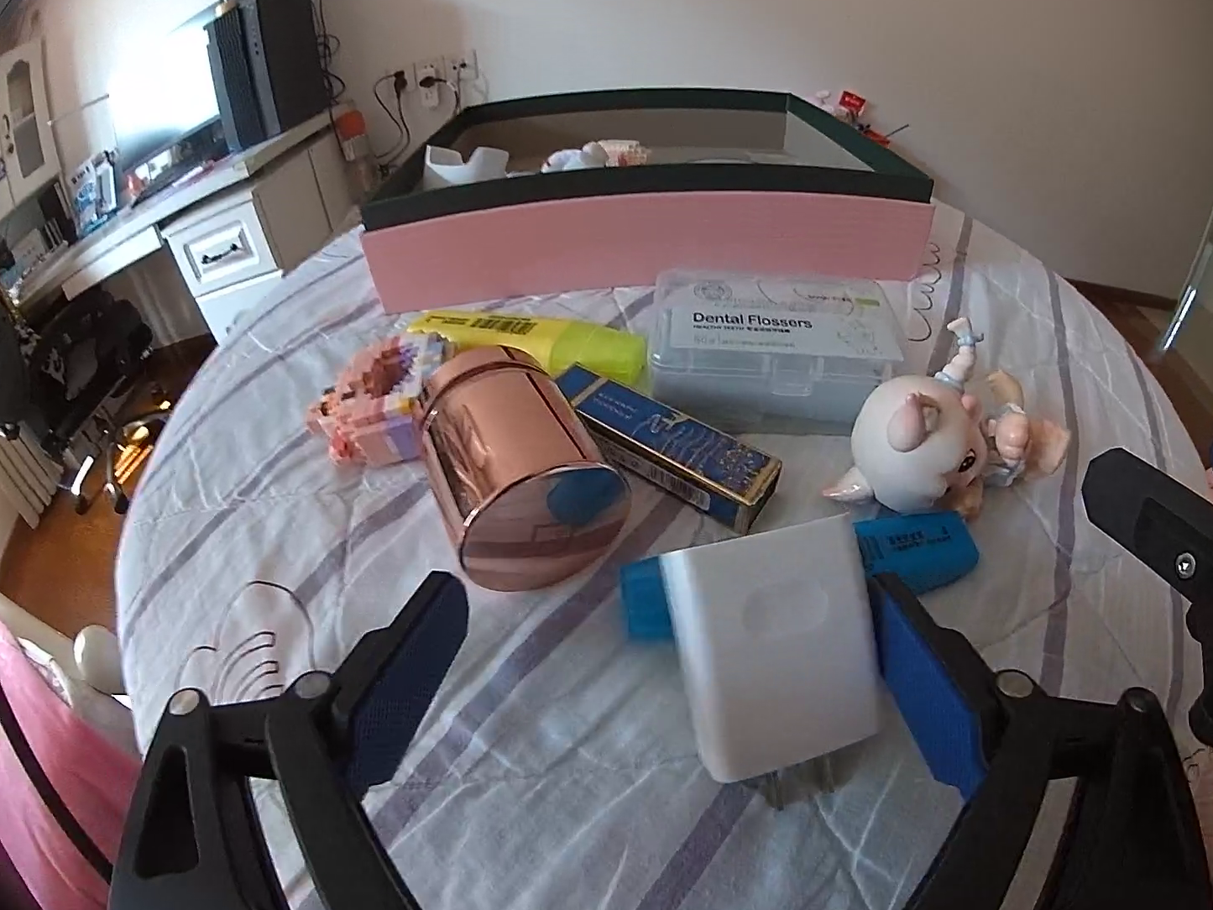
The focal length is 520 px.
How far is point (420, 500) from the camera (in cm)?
14.9
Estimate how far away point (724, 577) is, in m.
0.094
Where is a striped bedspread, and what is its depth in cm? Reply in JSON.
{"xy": [551, 818], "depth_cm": 8.8}
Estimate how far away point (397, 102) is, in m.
1.044
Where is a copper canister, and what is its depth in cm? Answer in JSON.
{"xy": [533, 503], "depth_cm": 11.3}
